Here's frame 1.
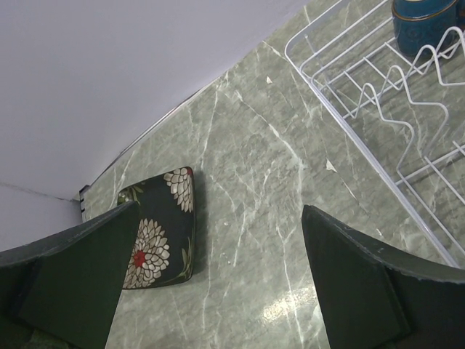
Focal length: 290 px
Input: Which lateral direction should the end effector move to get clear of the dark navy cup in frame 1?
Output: left
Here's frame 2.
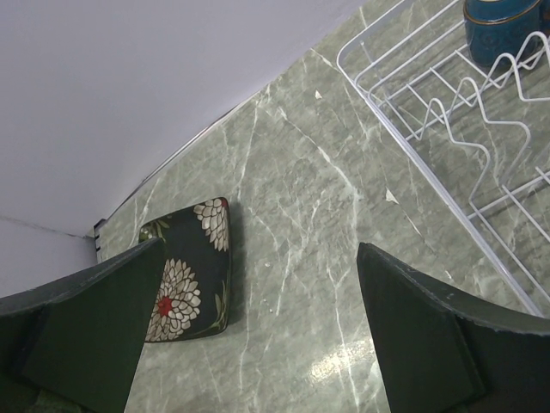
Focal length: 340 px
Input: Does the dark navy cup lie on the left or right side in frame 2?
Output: right
